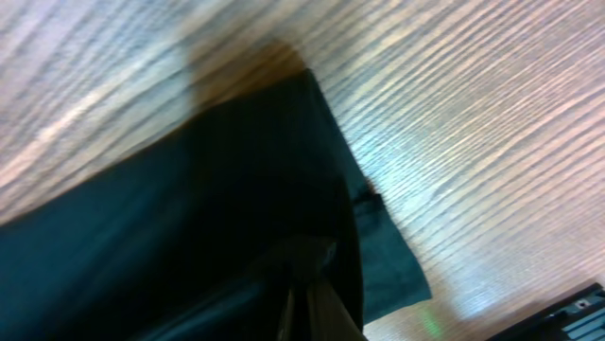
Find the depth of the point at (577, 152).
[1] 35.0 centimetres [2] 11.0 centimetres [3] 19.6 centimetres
3
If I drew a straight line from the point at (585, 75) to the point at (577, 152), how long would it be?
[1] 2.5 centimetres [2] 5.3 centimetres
2
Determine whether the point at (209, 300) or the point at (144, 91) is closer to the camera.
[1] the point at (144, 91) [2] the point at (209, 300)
1
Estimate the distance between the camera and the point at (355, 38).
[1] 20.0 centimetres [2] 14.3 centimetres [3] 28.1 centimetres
2
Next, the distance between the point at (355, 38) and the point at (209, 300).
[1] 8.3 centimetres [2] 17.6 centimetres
2
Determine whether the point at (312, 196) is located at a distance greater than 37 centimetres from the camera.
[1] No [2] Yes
1
